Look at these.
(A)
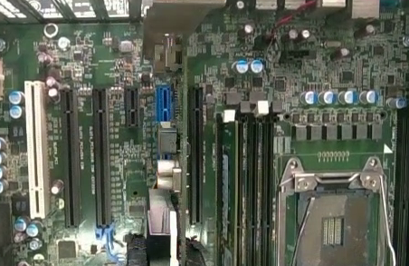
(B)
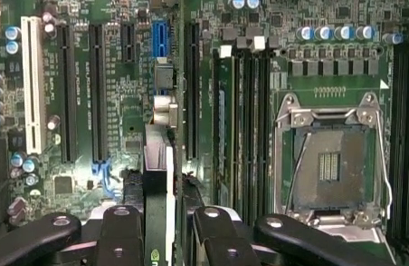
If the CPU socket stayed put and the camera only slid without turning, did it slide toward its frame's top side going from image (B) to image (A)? yes
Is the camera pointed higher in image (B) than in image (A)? no
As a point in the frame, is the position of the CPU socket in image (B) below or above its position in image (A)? above
